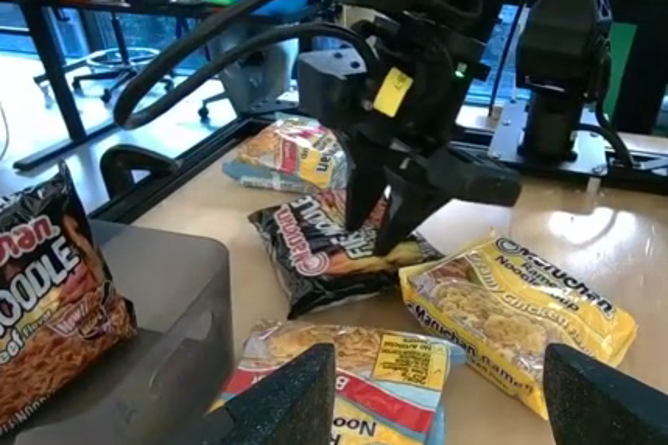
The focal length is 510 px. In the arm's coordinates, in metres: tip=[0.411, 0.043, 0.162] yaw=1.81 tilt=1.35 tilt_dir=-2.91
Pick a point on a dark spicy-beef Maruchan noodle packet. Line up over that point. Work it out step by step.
Dark spicy-beef Maruchan noodle packet: pixel (10, 313)
Going straight down, the gripper lands: below the image
Gap right in the image ≈ -0.200 m
Gap up in the image ≈ 0.120 m
Image right, in the arm's axes = (cos(yaw), sin(yaw)) = (cos(1.81), sin(1.81)) = (-0.237, 0.972)
Image up, in the arm's axes = (-sin(yaw), cos(yaw)) = (-0.972, -0.237)
Move = gap right × image right + gap up × image up = -0.200 × (-0.237, 0.972) + 0.120 × (-0.972, -0.237) = (-0.069, -0.223) m
Target = tip + move = (0.411, 0.043) + (-0.069, -0.223) = (0.342, -0.180) m
Distance to move = √((-0.069)² + (-0.223)²) = 0.233 m
Lined up before the move (within 0.02 m)? 0.233 ≥ 0.02, so no
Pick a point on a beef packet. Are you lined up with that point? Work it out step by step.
Beef packet: pixel (332, 274)
Going straight down, the gripper lands: below the image
Gap right in the image ≈ -0.047 m
Gap up in the image ≈ 0.226 m
Image right, in the arm's axes = (cos(yaw), sin(yaw)) = (cos(1.81), sin(1.81)) = (-0.237, 0.972)
Image up, in the arm's axes = (-sin(yaw), cos(yaw)) = (-0.972, -0.237)
Move = gap right × image right + gap up × image up = -0.047 × (-0.237, 0.972) + 0.226 × (-0.972, -0.237) = (-0.209, -0.099) m
Target = tip + move = (0.411, 0.043) + (-0.209, -0.099) = (0.202, -0.056) m
Distance to move = √((-0.209)² + (-0.099)²) = 0.231 m
Lined up (within 0.02 m)? 0.231 ≥ 0.02, so no
